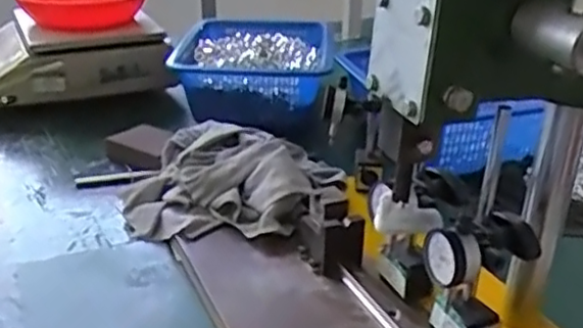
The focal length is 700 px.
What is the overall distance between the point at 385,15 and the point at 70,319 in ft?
1.20

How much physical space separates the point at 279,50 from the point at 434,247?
0.69 metres

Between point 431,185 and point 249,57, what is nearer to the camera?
point 431,185

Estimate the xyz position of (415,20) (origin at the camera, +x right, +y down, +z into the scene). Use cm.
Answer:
(7.2, -8.4, 41.1)

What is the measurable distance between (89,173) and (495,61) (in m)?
0.60

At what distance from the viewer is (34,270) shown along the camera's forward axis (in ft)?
2.20

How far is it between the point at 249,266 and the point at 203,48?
0.50 meters

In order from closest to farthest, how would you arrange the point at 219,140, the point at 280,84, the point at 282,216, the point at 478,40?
the point at 478,40, the point at 282,216, the point at 219,140, the point at 280,84

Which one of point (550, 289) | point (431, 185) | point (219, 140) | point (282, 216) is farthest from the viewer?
point (219, 140)

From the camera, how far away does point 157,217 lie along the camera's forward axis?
0.73 meters

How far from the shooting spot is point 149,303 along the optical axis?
61.7 centimetres

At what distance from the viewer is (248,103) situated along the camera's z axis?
98.9 cm

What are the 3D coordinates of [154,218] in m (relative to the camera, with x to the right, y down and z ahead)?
(-0.144, 0.057, 0.736)

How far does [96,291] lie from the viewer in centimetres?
61.8

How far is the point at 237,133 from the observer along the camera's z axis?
2.608 ft

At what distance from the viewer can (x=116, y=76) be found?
3.442ft

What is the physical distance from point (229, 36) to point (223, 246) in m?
0.54

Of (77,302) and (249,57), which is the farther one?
(249,57)

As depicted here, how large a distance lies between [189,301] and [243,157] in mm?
186

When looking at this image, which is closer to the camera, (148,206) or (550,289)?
(550,289)

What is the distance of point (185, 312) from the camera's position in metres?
0.60

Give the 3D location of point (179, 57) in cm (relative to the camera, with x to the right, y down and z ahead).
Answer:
(-16.1, -15.2, 100.1)

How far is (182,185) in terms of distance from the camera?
744mm
